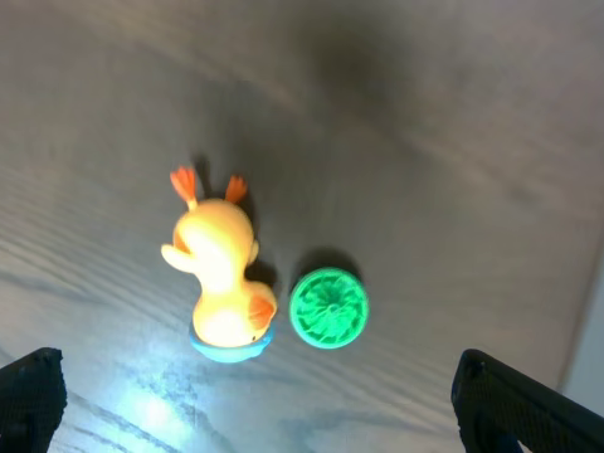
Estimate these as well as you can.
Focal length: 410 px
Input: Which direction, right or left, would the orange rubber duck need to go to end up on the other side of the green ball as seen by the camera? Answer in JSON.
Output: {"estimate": "right"}
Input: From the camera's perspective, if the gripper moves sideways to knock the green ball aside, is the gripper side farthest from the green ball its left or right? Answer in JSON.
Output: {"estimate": "left"}
